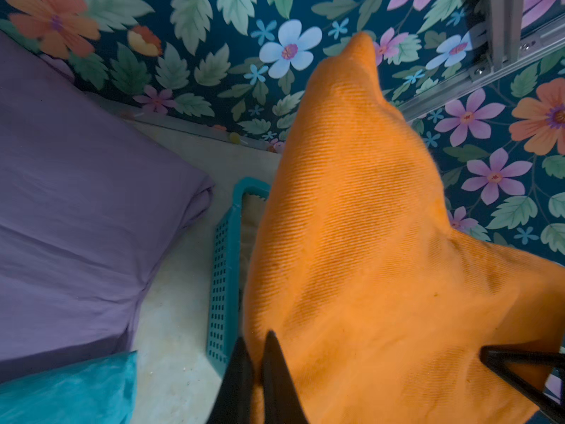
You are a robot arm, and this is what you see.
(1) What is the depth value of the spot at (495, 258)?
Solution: ~20.6 centimetres
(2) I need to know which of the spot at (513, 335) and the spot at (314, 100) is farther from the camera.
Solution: The spot at (513, 335)
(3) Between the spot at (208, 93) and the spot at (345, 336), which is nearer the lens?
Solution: The spot at (345, 336)
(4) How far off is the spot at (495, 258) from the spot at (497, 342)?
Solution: ~8.4 centimetres
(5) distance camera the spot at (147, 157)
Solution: ~32.1 centimetres
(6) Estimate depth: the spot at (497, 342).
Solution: ~23.2 centimetres
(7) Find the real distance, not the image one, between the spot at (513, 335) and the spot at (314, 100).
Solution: ~27.3 centimetres
